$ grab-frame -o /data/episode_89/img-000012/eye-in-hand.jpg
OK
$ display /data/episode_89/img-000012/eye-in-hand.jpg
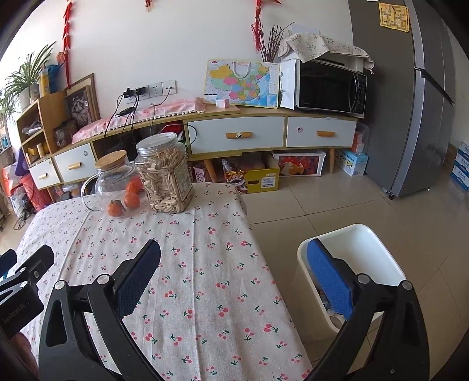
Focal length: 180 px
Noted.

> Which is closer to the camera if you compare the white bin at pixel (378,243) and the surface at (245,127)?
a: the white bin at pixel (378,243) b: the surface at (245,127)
a
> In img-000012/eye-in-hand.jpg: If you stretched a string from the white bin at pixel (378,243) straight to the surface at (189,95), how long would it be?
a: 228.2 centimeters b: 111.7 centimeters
b
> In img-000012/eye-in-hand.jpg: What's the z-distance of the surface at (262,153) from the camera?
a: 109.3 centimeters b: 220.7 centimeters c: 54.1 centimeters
a
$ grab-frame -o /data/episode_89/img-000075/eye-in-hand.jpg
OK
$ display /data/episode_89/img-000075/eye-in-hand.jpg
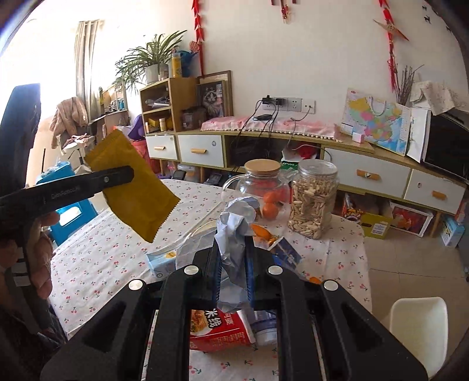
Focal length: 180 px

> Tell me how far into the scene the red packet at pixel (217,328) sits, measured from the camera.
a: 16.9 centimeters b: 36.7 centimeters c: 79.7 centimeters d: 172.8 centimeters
a
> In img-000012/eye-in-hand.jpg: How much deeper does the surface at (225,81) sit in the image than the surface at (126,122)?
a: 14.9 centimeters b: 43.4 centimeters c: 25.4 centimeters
a
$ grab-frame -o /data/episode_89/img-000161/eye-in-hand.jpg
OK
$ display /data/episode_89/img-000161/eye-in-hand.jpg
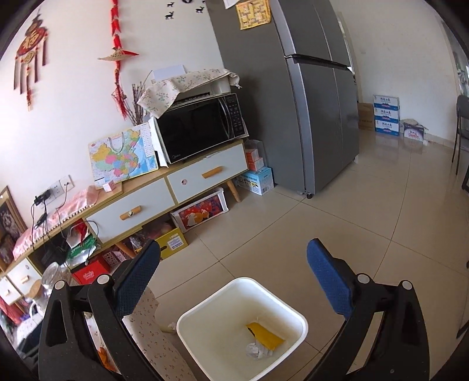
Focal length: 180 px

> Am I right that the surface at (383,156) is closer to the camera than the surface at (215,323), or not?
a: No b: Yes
a
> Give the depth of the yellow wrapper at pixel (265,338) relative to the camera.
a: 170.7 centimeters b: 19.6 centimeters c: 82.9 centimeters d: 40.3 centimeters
d
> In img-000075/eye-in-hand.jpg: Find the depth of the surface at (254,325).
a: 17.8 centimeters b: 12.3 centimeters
a
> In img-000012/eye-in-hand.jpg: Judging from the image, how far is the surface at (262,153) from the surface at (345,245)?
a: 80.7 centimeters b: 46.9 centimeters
a
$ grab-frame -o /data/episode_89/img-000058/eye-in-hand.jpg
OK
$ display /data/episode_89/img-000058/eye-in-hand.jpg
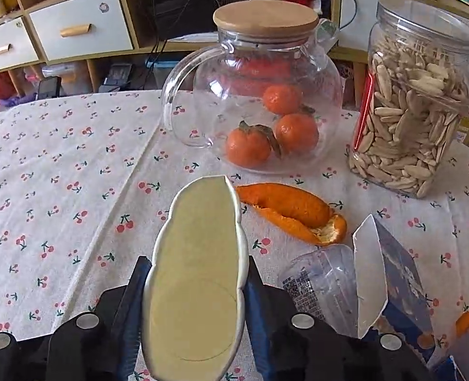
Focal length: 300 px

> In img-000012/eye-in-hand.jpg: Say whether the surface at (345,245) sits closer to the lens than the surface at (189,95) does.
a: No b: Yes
b
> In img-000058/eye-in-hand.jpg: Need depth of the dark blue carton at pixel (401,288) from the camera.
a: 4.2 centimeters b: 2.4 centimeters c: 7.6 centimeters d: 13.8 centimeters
d
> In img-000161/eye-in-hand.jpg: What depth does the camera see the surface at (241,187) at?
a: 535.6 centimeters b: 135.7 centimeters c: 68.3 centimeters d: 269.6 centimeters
b
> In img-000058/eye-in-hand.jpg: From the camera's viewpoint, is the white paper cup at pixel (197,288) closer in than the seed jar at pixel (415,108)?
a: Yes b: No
a
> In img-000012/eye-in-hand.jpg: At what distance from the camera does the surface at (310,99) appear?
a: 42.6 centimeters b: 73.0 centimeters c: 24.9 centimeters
b
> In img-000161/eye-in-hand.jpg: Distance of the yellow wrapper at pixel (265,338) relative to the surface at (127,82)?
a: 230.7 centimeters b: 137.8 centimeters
b
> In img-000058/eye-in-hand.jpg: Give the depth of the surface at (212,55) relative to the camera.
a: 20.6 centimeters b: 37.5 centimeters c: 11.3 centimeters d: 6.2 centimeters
a
